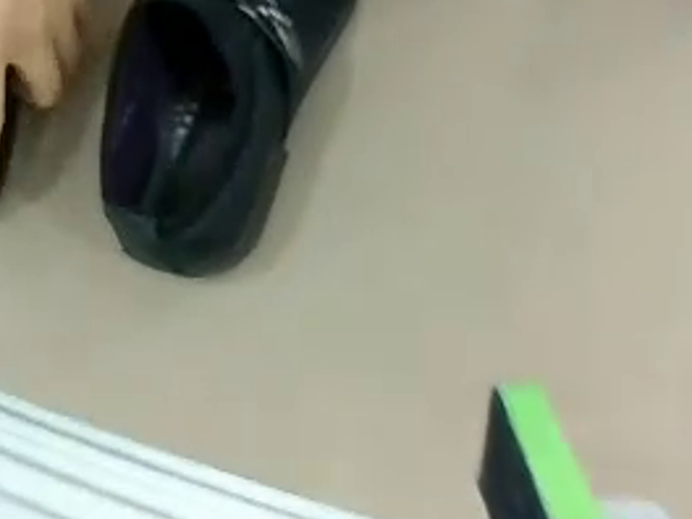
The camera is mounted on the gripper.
Query: Quick one: depth of the surface at (106,150) (m)?
Result: Roughly 0.416m
Query: From where this photo was taken, how far away is the surface at (276,281) (m)?
Result: Roughly 0.485m
Query: If you measured straight from the surface at (572,184) to the surface at (247,360) with a ruler, what would you get (m)?
Result: Roughly 0.186m
Query: How far is the surface at (310,446) from where the picture was taken (m)?
Result: Roughly 0.478m
Query: What's the distance from my viewpoint to the surface at (572,184) (m)?
Result: Roughly 0.463m
Query: The surface at (310,446) to the surface at (276,281), how far (m)?
Result: Roughly 0.086m
Query: Can you tell me whether the surface at (247,360) or the surface at (184,496) is closer to the camera?
Result: The surface at (247,360)
